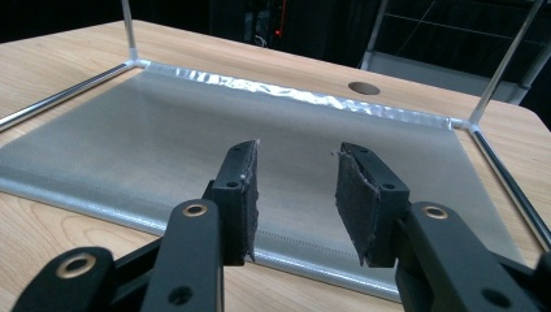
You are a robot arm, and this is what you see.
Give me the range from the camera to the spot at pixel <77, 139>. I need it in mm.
266
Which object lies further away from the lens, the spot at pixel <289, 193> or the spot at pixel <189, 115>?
spot at pixel <189, 115>
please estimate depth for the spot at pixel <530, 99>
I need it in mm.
1356
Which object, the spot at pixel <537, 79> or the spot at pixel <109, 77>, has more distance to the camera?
spot at pixel <537, 79>
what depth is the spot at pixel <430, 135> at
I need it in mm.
336
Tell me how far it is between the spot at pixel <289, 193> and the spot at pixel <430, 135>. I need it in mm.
209
